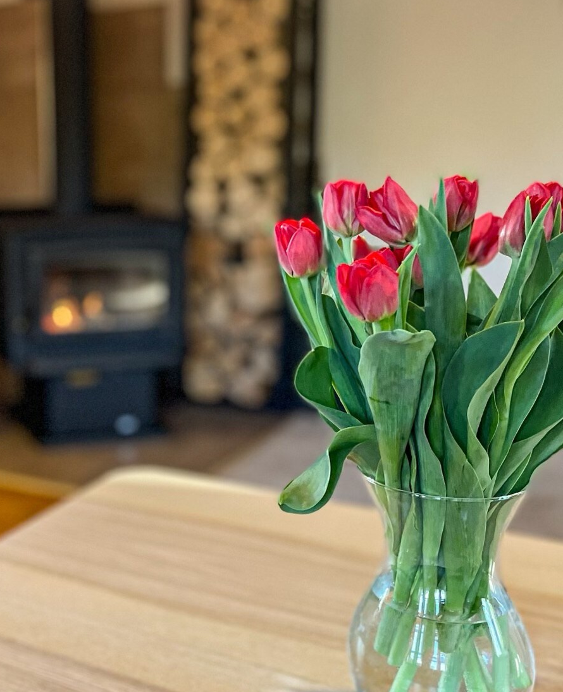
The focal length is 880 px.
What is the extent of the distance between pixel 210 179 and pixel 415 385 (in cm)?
287

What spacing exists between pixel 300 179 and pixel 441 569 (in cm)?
276

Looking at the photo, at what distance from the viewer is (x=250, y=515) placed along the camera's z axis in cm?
113

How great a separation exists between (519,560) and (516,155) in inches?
94.1

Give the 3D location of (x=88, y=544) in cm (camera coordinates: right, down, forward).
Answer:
(-23, 23, 105)

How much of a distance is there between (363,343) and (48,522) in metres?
0.62

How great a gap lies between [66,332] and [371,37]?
60.8 inches

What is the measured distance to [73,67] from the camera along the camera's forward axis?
123 inches

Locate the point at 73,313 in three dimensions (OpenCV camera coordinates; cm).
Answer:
(-73, -11, 310)

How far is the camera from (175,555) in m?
1.03

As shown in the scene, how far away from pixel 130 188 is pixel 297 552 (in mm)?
2812

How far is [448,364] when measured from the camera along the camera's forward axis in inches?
25.5

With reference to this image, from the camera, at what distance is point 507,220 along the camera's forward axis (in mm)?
660

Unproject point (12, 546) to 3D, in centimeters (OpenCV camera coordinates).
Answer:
(-32, 24, 105)

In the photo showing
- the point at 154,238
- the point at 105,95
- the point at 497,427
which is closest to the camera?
the point at 497,427

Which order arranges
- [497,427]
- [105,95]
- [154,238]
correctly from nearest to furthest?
[497,427] → [154,238] → [105,95]

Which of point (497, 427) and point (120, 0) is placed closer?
point (497, 427)

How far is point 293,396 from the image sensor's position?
349 centimetres

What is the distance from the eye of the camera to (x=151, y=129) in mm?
3544

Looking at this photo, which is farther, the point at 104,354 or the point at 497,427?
the point at 104,354

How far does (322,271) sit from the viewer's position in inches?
27.8

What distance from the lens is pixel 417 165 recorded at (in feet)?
10.8
